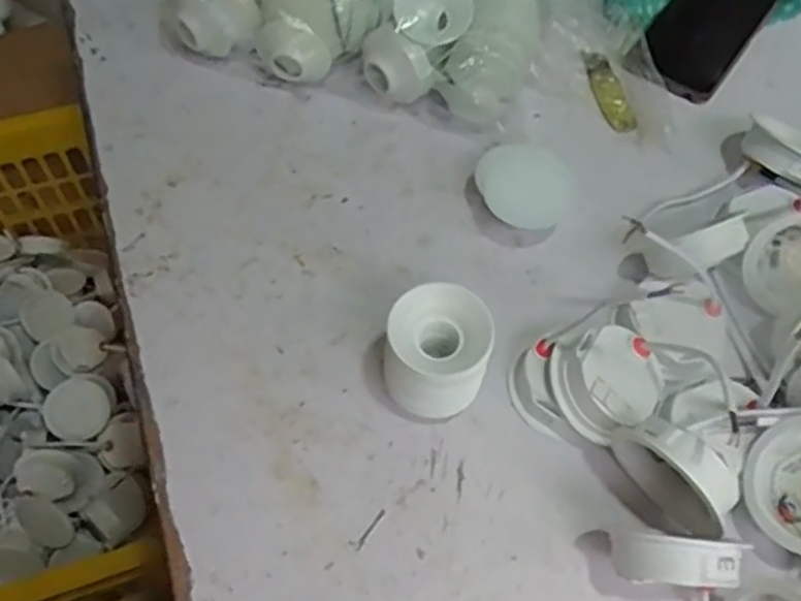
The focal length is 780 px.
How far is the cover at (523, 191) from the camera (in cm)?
53.3
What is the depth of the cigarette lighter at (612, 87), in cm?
60.6
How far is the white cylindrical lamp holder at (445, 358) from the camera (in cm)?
44.7
